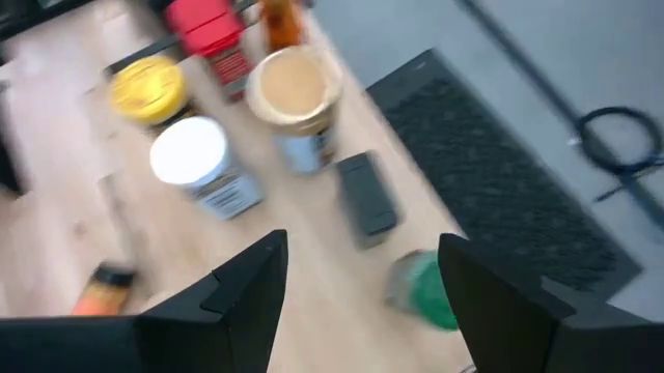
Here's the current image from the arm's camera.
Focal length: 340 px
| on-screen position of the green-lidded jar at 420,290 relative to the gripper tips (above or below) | Below. |
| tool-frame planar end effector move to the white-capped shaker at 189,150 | Left 4.1 in, then up 0.1 in. |
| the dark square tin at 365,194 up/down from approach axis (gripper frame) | Down 1.2 in. |
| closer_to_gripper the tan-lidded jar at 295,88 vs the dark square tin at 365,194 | The dark square tin. |
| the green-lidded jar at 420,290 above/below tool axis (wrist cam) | Down 2.5 in. |
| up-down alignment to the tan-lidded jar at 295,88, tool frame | Up 1.5 in. |
